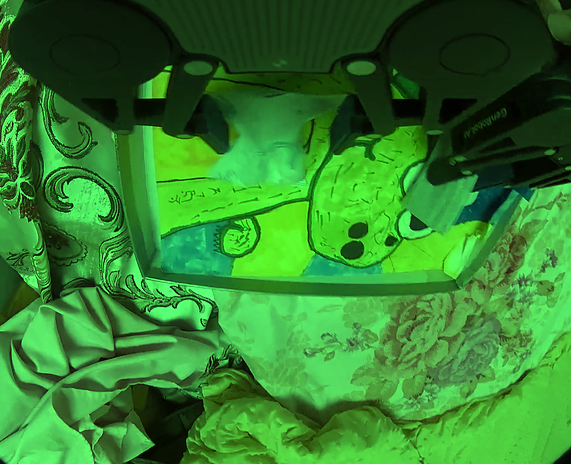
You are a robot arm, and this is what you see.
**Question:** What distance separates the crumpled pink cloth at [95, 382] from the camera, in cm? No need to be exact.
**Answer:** 21 cm

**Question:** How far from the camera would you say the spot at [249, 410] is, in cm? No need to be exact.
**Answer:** 34 cm

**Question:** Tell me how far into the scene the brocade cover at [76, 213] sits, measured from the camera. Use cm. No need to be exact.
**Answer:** 17 cm

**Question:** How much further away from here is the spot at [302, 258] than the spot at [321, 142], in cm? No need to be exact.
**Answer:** 6 cm

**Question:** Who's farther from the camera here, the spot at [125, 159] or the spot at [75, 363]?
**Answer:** the spot at [75, 363]

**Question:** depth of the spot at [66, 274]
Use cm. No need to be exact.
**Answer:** 21 cm

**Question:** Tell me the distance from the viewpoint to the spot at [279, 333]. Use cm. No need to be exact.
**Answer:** 33 cm

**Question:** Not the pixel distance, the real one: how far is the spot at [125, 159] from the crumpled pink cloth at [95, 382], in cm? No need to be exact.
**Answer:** 23 cm

